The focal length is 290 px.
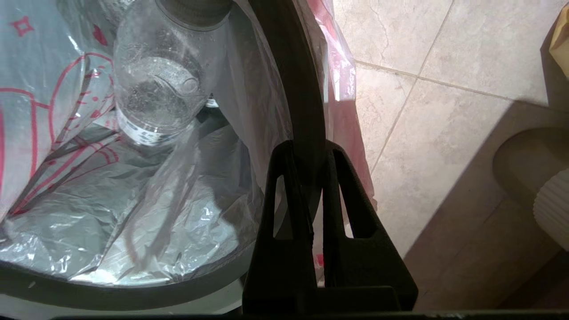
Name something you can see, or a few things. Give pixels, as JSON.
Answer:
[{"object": "full translucent red-printed trash bag", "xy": [67, 110]}]

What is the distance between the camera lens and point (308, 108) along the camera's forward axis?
4.43 inches

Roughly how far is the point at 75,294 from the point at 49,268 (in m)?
0.025

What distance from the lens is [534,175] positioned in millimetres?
435

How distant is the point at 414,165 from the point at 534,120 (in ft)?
0.678

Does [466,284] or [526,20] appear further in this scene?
[466,284]

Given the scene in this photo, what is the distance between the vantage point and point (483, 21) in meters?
0.378

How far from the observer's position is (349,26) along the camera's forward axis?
37.1cm

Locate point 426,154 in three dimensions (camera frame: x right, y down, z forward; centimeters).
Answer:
(24.8, -0.8, 49.6)

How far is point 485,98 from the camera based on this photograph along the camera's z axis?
444 millimetres

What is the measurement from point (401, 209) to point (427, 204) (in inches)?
2.11

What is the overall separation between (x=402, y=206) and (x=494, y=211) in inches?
8.39

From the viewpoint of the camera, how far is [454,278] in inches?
27.96

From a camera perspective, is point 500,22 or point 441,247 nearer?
point 500,22

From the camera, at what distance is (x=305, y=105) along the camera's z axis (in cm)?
11.2

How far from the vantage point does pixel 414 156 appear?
19.53 inches

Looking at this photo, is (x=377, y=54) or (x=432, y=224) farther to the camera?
(x=432, y=224)

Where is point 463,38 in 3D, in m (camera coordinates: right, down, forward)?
(0.247, -0.165, 0.389)
